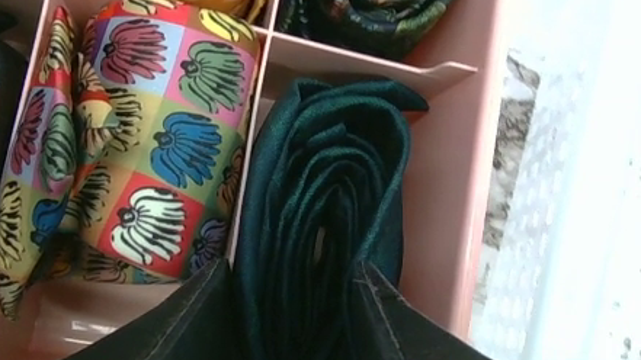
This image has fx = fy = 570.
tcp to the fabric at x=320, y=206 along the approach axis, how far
1.9 centimetres
